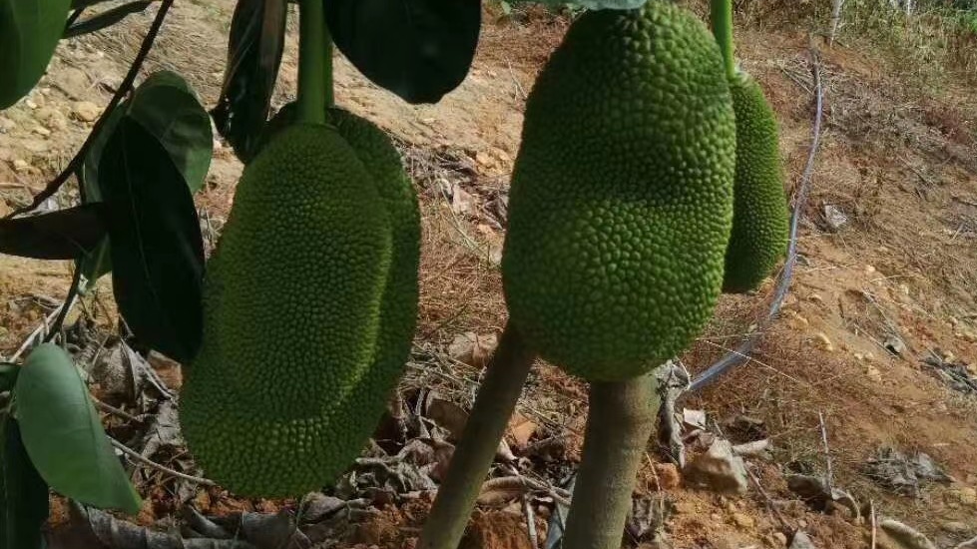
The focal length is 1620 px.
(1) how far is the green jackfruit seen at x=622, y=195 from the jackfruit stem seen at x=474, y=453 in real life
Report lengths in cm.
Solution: About 34.0 centimeters.
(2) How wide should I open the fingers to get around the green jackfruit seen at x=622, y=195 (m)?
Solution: About 0.177 meters.
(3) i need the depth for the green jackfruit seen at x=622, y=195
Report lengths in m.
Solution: About 1.295 meters.
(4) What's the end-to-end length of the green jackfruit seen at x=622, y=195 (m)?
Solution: About 0.306 meters.
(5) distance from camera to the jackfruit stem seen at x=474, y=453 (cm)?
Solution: About 149.9 centimeters.
